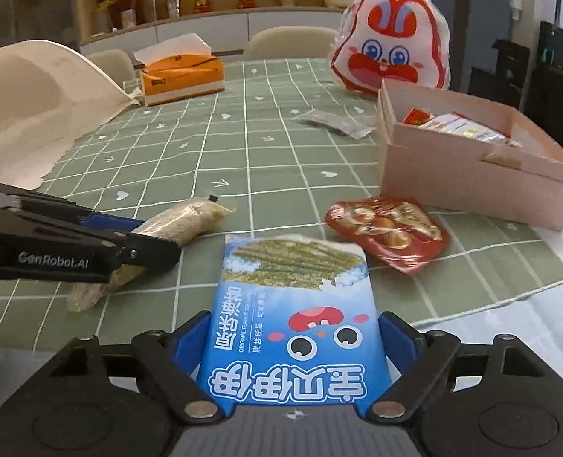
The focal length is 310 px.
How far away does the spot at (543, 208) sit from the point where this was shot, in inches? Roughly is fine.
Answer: approx. 9 in
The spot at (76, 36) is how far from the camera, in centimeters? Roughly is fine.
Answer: approx. 112 cm
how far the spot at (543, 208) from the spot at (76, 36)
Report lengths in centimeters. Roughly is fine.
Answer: approx. 182 cm
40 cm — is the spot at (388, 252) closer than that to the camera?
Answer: yes
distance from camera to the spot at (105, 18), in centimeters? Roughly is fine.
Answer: approx. 118 cm
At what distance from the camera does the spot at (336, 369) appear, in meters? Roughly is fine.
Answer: approx. 0.11 m
